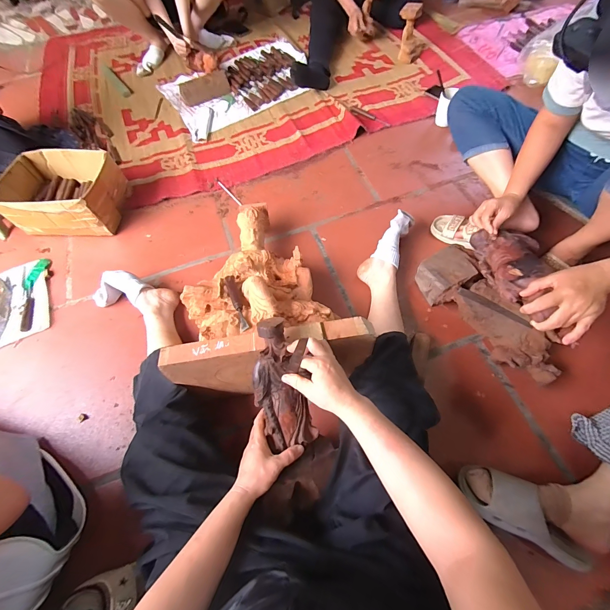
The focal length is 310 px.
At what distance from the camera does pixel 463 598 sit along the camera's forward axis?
292 millimetres

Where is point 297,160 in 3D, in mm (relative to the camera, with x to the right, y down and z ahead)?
(-27, -543, 1152)

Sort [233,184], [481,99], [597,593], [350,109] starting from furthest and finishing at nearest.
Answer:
[350,109], [233,184], [481,99], [597,593]

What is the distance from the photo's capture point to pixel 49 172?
1070 mm

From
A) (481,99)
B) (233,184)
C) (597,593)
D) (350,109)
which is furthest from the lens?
(350,109)

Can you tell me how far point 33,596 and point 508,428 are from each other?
0.935 metres

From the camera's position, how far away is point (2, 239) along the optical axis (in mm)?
1077

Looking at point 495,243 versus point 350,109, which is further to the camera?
point 350,109

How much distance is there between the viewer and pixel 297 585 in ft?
1.168

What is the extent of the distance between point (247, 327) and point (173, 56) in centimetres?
164.8

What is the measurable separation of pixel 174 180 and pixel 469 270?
104.7 cm

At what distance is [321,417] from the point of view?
674mm

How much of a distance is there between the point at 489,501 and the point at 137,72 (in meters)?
2.101

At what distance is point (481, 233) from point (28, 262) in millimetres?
1395

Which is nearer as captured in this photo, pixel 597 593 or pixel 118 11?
pixel 597 593

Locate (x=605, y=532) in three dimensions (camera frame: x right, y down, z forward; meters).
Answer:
(0.522, 0.396, 0.533)

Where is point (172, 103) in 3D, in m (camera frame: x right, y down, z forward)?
(-0.590, -0.896, 1.367)

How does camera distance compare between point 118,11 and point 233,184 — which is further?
point 118,11

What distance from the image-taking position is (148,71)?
1.517 m

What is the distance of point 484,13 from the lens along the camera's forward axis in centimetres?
155.7

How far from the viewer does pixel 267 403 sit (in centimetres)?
53.9

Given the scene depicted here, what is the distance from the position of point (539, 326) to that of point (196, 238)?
957 mm

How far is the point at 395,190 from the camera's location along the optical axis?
104.8 centimetres
